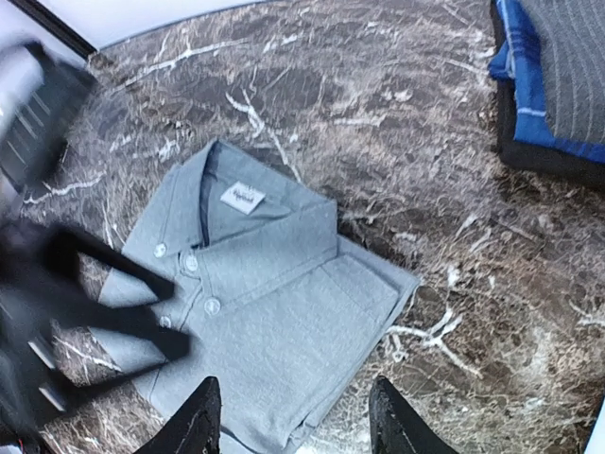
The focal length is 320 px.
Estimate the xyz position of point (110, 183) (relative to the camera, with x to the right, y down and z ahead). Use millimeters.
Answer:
(-242, -59, 377)

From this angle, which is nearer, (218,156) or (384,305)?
(384,305)

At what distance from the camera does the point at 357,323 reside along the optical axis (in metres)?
0.208

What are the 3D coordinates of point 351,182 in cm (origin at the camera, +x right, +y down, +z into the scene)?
(4.7, -3.8, 26.3)

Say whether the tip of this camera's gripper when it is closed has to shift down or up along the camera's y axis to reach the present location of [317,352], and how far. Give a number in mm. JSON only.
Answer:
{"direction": "down", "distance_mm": 37}

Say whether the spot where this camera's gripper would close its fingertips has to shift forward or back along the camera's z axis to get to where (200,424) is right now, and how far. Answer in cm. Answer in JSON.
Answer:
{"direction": "back", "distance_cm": 2.3}

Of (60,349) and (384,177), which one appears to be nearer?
(384,177)

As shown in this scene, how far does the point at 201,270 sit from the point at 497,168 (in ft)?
0.819

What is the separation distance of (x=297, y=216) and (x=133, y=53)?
46.6 centimetres

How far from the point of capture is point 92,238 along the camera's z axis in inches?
5.87

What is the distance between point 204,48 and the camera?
0.385 metres

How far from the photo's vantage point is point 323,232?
9.11 inches

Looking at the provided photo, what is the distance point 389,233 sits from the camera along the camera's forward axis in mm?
241

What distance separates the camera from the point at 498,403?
0.178 metres

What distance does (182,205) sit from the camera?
0.892ft

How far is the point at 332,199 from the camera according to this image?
0.265 metres

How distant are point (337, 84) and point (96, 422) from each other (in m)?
0.465

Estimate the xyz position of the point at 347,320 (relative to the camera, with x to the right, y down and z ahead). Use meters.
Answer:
(0.036, 0.062, 0.211)

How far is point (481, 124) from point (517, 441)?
256 mm

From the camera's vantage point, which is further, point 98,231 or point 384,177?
point 98,231

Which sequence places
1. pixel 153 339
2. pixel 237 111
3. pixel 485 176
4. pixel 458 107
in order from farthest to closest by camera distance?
pixel 237 111 → pixel 458 107 → pixel 485 176 → pixel 153 339

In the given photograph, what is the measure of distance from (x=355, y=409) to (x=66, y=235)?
0.222 metres

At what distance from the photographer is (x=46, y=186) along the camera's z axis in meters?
0.452

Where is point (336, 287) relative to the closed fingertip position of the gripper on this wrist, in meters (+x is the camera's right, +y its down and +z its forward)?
(0.028, -0.012, 0.123)

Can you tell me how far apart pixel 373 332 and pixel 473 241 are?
0.101 m

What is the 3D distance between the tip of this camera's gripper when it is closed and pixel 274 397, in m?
0.144

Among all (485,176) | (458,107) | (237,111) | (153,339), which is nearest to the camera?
(153,339)
